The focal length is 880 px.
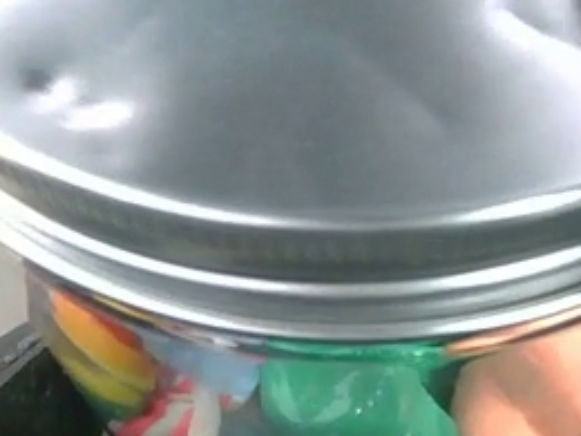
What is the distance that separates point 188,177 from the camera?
5.7 centimetres

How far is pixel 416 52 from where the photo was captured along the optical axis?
6.1cm

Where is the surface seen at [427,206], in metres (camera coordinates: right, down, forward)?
(0.009, -0.001, 0.056)

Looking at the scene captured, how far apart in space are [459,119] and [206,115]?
1.7 centimetres

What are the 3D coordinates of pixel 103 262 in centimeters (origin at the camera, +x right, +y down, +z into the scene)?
(-1.4, 0.3, 6.5)

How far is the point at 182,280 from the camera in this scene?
6.3 cm

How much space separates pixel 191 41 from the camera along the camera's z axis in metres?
0.062

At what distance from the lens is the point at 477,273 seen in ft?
0.195

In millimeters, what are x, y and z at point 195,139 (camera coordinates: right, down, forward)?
(-6, -5, 58)

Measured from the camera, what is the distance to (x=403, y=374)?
0.252 ft

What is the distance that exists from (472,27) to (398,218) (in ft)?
0.053

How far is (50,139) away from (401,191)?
0.078 feet

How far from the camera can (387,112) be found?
5.9 cm

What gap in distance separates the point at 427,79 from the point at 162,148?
0.019 m

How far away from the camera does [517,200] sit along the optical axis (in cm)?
5.6

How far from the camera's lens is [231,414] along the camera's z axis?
0.273 ft

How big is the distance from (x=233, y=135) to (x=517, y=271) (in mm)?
22
